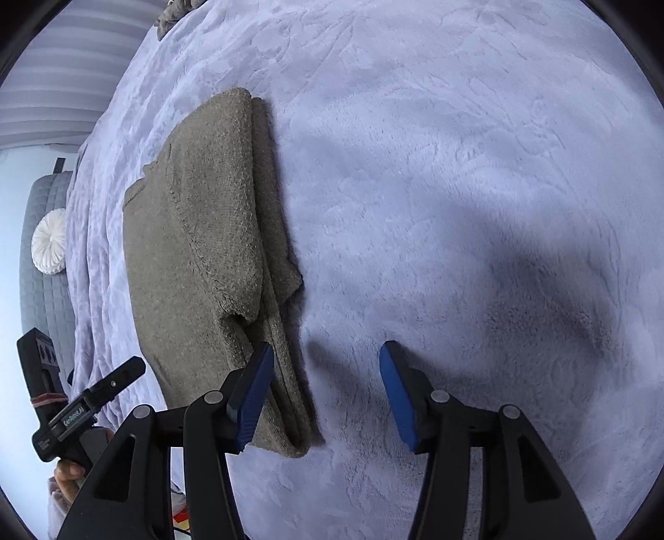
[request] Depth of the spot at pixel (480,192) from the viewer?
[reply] Depth: 8.2 cm.
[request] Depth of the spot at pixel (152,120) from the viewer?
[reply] Depth: 25.5 cm.
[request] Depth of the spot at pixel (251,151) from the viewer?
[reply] Depth: 13.9 cm.
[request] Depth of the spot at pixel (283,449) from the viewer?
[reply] Depth: 12.2 cm.
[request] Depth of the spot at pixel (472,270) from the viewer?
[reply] Depth: 8.8 cm.
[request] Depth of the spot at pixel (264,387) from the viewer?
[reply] Depth: 9.8 cm.
